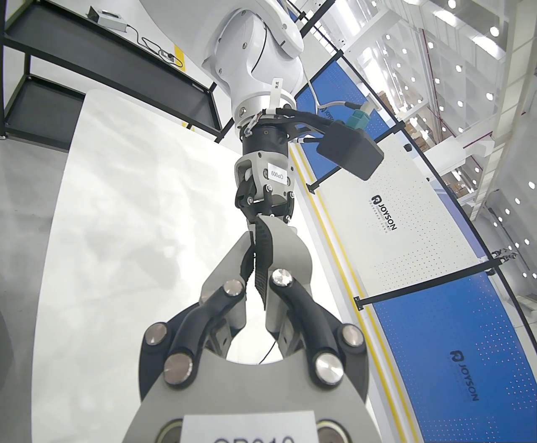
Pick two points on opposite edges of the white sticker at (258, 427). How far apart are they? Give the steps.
Physical size ~ 3.2 cm
Endpoints: (182, 427), (316, 427)
Apparent size = 316 - 182 = 134 px
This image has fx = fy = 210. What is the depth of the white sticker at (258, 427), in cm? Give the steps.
Depth = focal length * physical size / apparent size = 210 * 3.2 / 134 = 5.0 cm
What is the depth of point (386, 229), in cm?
139.3
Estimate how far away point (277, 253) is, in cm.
10.0
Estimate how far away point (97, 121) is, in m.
0.326
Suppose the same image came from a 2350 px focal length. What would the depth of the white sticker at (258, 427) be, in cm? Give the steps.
Depth = focal length * physical size / apparent size = 2350 * 3.2 / 134 = 56.1 cm
